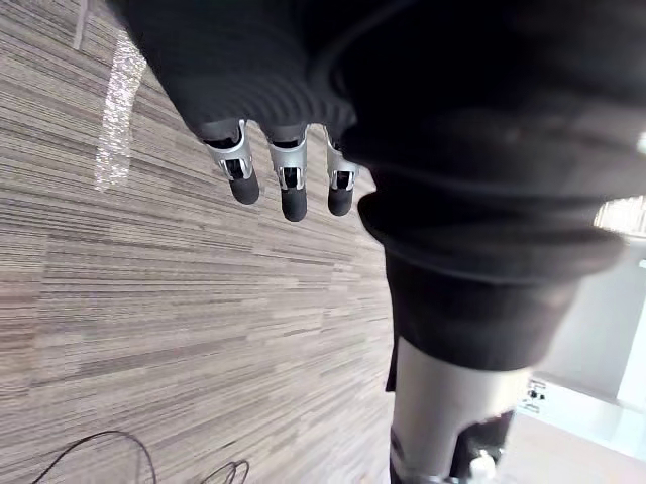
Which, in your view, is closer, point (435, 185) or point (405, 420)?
point (435, 185)

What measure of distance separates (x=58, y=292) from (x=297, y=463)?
137.4 cm

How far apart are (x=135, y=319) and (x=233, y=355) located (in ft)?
1.037

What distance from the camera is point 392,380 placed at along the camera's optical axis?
5.00 inches

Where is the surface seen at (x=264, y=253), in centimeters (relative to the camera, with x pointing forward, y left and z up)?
(81.2, 17.7, -0.3)

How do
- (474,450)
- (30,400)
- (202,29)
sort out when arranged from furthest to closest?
(30,400) > (474,450) > (202,29)

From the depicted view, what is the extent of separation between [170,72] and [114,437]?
80.1 cm

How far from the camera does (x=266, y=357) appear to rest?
97.0 centimetres

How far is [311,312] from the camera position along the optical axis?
3.597 feet

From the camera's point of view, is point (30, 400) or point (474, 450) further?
point (30, 400)

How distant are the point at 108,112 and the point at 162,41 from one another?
0.506 metres

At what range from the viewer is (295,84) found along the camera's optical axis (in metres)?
0.081

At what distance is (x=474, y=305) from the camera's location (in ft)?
0.240

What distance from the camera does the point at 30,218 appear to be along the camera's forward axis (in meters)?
0.421

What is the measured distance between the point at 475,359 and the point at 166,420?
860 millimetres

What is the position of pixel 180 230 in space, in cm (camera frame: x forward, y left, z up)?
(60.2, 29.7, 4.3)

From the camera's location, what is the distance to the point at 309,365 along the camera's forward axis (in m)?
1.220

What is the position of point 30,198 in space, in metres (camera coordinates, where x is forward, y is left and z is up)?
(0.415, 0.407, 0.074)

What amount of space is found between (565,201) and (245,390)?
1.020 meters

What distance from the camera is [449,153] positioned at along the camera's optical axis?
65mm

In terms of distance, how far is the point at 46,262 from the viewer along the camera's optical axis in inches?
17.77

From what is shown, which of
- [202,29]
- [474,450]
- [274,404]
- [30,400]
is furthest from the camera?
[274,404]

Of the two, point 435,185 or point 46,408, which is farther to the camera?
point 46,408
